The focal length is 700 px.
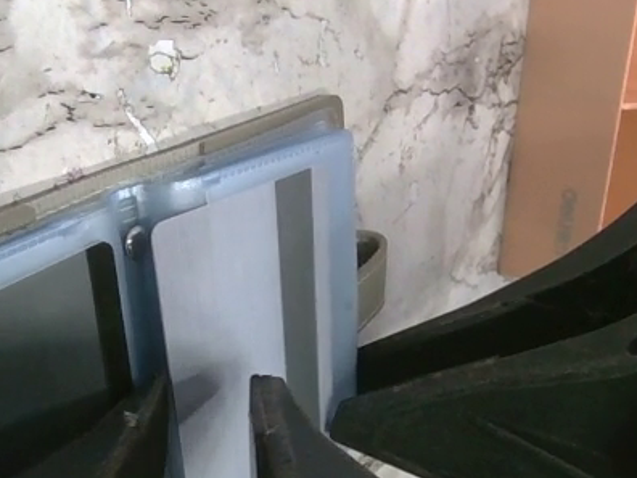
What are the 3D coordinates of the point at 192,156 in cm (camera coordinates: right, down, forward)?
(-2.8, -1.8, 15.1)

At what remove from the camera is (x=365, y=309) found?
0.229 meters

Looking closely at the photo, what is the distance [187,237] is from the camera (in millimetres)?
135

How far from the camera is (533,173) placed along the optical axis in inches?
13.07

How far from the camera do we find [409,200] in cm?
25.1

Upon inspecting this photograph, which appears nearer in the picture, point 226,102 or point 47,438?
point 47,438

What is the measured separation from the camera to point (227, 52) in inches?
6.17

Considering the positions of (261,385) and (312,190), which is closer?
(261,385)

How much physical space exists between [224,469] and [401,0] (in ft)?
0.481

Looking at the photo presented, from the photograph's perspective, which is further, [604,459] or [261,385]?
[604,459]

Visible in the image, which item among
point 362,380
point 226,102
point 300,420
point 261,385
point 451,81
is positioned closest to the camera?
point 300,420

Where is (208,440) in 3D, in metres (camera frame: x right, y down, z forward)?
(-0.025, 0.045, 0.153)

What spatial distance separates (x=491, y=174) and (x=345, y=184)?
157 mm

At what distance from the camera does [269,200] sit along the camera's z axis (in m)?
0.154

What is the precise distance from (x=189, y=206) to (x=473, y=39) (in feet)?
0.568

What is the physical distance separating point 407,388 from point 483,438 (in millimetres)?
22

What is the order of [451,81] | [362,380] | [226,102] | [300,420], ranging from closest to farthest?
[300,420] < [226,102] < [362,380] < [451,81]

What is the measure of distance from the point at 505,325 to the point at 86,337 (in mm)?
120

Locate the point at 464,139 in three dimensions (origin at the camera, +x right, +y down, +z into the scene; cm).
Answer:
(5.5, -3.8, 28.2)

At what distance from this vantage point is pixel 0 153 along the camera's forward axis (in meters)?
0.112

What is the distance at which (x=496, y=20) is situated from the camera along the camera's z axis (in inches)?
11.30

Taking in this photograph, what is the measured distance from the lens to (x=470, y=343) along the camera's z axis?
7.87 inches

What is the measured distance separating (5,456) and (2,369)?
16 millimetres
